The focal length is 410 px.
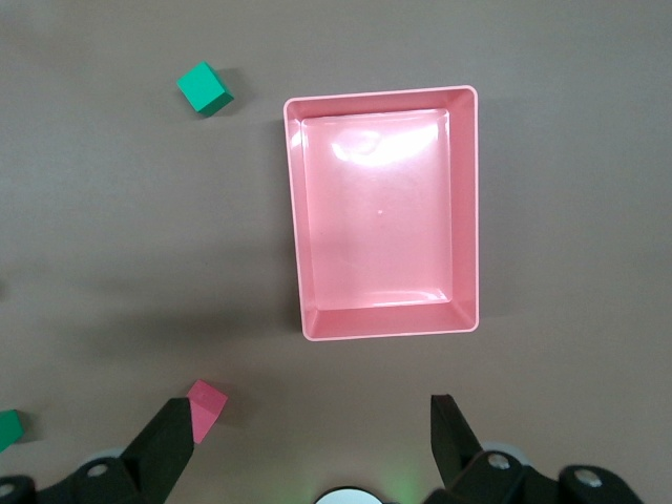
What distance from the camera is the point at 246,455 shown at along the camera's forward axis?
0.712m

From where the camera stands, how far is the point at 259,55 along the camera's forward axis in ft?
1.920

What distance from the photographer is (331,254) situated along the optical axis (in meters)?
0.640

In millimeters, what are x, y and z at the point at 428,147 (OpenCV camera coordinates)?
(135, -158, 604)

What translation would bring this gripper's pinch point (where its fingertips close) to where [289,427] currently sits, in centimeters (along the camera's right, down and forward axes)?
(-7.4, 24.1, 53.5)

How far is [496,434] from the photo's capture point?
692mm

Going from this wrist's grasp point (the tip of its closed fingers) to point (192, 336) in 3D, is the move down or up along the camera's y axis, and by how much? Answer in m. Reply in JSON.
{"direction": "down", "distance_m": 0.078}

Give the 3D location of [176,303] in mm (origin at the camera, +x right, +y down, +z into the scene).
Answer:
(-263, 82, 661)

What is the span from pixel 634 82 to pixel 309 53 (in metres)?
0.470

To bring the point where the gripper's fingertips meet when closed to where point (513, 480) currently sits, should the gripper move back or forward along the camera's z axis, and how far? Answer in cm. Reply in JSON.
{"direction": "back", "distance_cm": 6.7}

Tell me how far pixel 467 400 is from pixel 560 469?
0.215 m

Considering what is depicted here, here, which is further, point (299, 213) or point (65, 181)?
point (65, 181)

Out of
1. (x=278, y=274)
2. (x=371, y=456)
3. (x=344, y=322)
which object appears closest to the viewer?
(x=344, y=322)

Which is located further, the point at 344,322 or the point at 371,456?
the point at 371,456

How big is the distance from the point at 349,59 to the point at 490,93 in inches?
8.34

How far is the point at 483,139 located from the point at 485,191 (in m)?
0.077

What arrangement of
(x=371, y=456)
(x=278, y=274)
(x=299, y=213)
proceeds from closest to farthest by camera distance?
(x=299, y=213)
(x=278, y=274)
(x=371, y=456)

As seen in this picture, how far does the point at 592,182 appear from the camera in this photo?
607 mm

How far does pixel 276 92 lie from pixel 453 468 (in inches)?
22.64

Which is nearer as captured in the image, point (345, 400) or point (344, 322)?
point (344, 322)

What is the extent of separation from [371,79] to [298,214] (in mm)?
227

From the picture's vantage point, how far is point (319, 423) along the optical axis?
696 millimetres

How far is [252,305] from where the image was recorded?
658 mm

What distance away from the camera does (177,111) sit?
603mm

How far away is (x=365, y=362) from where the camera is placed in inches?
26.48

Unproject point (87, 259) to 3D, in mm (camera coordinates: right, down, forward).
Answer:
(-404, 10, 650)

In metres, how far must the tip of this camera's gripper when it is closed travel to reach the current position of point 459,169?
0.481
